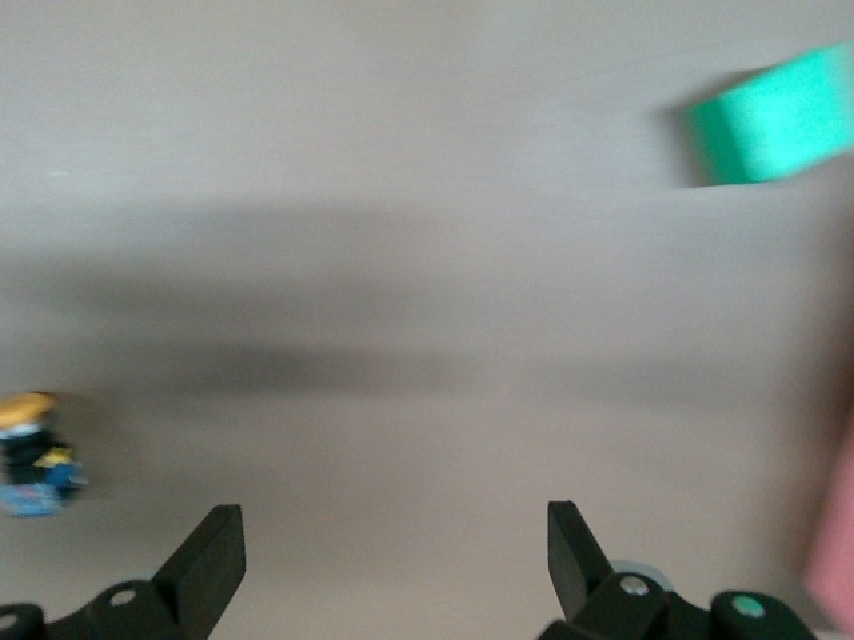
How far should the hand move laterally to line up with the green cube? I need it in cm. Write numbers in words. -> Right by nineteen centimetres.
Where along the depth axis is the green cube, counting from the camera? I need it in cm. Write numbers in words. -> Twenty-five centimetres.
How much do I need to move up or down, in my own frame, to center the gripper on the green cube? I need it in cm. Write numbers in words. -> Up by fifteen centimetres.
